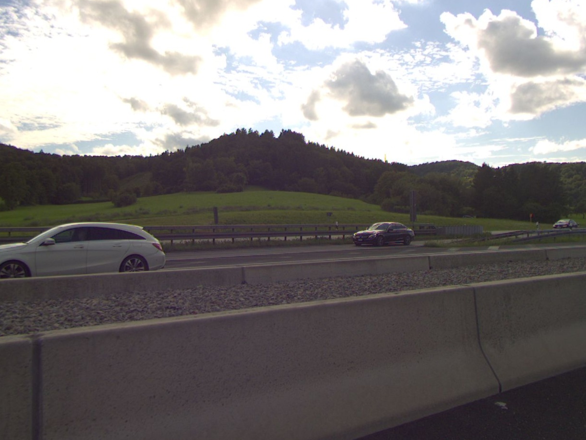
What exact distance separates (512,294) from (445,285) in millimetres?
990

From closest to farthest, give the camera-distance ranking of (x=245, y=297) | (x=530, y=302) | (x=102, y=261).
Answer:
(x=245, y=297) → (x=530, y=302) → (x=102, y=261)

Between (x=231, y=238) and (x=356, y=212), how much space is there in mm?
39199

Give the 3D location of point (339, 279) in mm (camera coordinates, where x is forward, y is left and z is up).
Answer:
(5939, -553, -700)

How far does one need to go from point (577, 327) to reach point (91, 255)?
925 centimetres

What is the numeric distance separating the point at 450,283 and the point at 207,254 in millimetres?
7886

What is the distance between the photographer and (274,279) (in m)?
5.61

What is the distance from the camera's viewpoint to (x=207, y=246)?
40.9 feet

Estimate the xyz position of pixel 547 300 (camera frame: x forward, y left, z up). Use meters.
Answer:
(5.07, -2.51, -0.77)

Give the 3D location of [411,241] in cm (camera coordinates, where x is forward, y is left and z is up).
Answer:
(2998, -708, -124)

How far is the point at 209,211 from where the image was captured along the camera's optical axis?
50315 millimetres

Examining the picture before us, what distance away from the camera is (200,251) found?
12.3m

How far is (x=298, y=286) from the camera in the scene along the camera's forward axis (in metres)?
5.17

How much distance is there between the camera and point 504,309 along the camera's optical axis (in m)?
4.51

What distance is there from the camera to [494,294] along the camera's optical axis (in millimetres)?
4483

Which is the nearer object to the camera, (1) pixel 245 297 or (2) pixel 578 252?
(1) pixel 245 297

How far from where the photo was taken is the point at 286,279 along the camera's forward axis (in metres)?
5.89

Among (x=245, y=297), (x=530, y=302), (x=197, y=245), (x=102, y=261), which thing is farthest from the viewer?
(x=197, y=245)

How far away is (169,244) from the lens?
11.7 meters

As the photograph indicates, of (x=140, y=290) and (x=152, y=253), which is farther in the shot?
(x=152, y=253)

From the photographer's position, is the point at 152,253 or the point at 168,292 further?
the point at 152,253

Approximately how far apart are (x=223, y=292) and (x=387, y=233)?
26.5 meters

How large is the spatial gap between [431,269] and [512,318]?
94.9 inches
